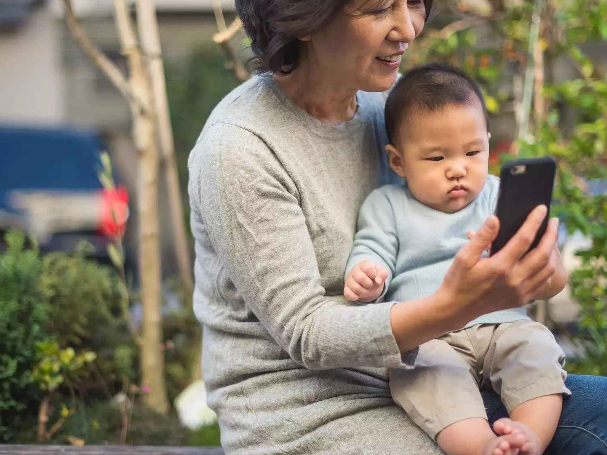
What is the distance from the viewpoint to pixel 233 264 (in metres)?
1.54

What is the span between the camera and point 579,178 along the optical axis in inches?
136

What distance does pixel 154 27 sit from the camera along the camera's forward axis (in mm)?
3513

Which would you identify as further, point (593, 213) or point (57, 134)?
point (57, 134)

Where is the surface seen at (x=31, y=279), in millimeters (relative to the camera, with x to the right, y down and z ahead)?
(-888, 168, 2687)

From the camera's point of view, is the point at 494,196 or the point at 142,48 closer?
the point at 494,196

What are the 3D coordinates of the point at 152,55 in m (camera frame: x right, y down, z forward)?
(-0.60, -0.69, 3.28)

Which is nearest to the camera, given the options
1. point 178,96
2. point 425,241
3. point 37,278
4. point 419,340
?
point 419,340

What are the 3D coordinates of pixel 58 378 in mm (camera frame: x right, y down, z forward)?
(-778, 479, 2625)

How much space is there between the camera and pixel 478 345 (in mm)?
1717

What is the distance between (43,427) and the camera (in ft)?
8.68

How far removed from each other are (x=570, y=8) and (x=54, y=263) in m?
2.36

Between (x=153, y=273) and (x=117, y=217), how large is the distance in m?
0.29

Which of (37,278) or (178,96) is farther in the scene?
(178,96)

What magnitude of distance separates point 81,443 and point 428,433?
147cm

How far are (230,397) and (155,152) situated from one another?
63.5 inches

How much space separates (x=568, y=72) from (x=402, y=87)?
986 centimetres

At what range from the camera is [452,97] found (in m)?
1.71

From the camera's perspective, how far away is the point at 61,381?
9.11 ft

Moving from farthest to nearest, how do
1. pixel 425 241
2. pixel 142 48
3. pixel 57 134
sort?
pixel 57 134, pixel 142 48, pixel 425 241

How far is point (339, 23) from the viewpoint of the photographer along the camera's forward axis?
1.61 m

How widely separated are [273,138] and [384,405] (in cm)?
58

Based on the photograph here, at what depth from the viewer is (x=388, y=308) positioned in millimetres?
1463
